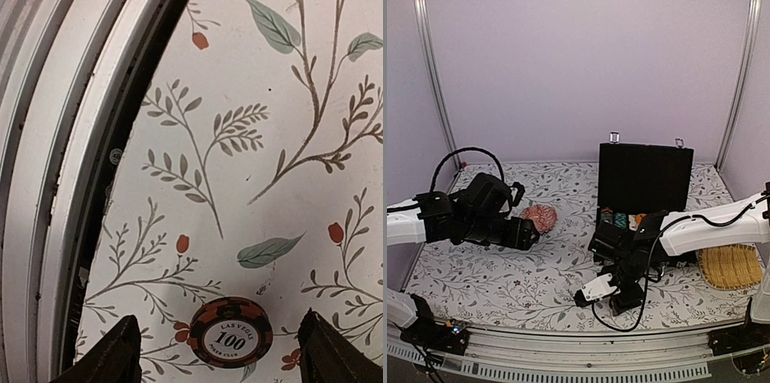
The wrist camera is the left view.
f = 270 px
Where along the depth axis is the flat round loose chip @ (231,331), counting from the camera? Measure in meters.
~0.113 meters.
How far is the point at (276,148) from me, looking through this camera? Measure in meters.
~0.108 meters.
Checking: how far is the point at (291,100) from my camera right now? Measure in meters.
~0.103 meters.
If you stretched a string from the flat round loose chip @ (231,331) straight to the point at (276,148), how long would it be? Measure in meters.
~0.084 meters.
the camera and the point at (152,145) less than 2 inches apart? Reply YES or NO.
NO.
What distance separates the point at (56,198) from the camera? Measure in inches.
~4.7 inches.
